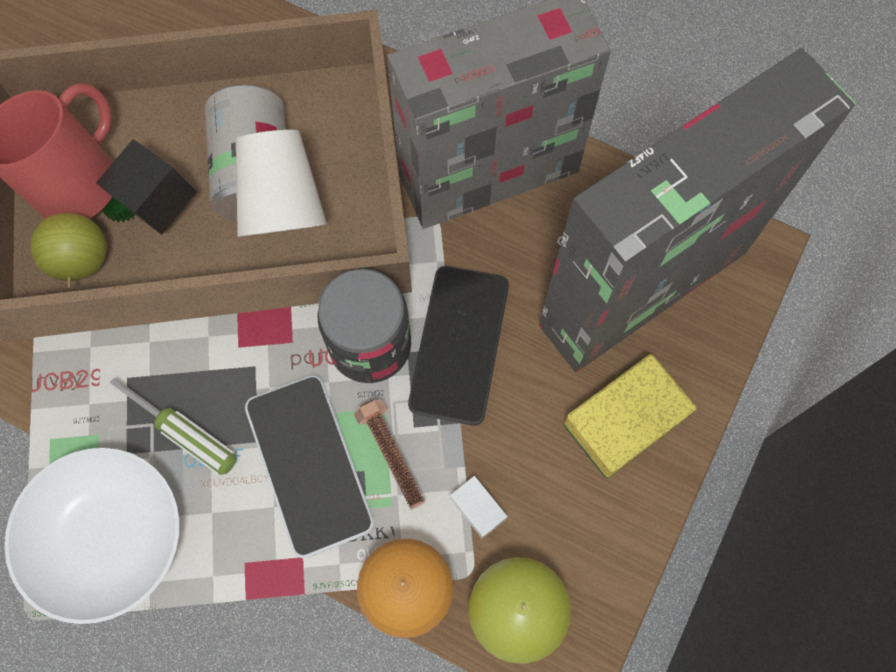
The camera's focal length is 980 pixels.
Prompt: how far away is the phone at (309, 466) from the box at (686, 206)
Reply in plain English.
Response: Around 40.3 centimeters.

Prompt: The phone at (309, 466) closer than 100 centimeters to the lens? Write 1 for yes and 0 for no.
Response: 1

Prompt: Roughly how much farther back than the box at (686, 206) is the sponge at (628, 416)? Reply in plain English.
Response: 19.4 centimeters more distance.

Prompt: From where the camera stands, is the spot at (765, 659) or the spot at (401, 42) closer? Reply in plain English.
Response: That's the spot at (765, 659).

